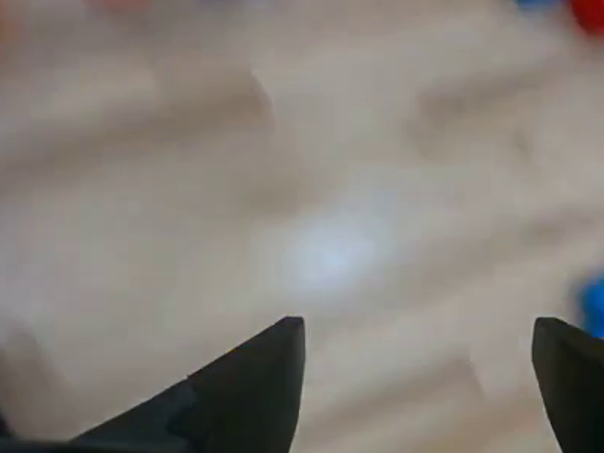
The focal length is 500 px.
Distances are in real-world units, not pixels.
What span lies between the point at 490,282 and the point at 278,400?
290 millimetres

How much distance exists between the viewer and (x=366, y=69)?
0.314 m

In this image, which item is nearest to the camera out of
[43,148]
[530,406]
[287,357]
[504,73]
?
[287,357]

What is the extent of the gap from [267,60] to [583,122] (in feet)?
0.747

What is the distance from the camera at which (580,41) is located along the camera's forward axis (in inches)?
13.02

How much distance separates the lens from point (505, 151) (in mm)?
331

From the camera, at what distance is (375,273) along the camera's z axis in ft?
1.075

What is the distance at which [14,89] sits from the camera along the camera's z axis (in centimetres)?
29.1

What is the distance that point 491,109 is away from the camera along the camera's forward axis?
0.327 meters

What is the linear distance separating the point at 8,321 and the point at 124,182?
0.101 m

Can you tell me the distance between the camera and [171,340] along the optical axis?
0.314 metres

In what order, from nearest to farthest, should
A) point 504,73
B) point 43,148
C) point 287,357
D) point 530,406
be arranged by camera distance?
point 287,357 → point 43,148 → point 504,73 → point 530,406

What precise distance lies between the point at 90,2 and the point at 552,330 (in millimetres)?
293

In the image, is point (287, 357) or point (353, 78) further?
point (353, 78)

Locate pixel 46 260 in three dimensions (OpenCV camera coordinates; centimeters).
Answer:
(-14.2, 2.0, 30.1)

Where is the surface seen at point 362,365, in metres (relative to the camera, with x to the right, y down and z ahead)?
(0.042, 0.095, 0.332)

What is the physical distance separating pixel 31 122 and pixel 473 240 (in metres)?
0.276

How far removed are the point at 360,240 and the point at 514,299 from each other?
0.127 metres

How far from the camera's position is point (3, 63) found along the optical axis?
0.289 meters

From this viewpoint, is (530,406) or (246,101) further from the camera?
(530,406)

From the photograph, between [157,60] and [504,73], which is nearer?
[157,60]

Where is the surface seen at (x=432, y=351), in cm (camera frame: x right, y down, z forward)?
(9.3, 8.9, 33.9)

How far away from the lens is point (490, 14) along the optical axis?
0.321 meters
